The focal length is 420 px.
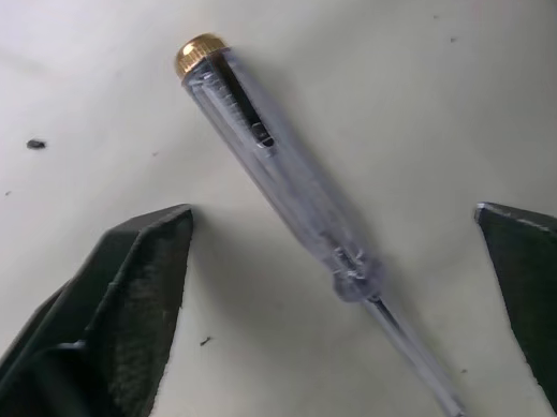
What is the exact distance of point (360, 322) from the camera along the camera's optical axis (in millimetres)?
101

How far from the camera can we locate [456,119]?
10.0 centimetres

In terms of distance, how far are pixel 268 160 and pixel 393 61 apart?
39 millimetres

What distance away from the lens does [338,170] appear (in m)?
0.10

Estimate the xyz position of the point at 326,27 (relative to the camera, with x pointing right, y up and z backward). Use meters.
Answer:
(0.012, 0.044, -0.101)

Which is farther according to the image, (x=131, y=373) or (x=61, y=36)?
(x=61, y=36)

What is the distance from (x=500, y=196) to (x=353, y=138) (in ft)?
0.13

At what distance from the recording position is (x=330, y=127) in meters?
0.10

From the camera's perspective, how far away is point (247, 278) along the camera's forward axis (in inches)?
4.01

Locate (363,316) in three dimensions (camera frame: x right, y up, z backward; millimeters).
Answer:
(20, -26, -100)

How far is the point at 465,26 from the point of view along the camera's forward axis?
0.10 m

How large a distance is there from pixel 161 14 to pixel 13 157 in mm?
50

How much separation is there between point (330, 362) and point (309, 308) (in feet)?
0.05

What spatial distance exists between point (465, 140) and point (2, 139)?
113mm

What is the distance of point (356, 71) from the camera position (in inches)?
3.98

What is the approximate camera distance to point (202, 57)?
9.5cm

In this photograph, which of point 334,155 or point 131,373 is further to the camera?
point 334,155

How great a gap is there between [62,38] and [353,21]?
0.07 m

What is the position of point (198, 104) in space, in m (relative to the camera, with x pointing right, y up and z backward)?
(-0.019, 0.025, -0.100)

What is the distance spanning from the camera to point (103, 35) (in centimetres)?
10.2
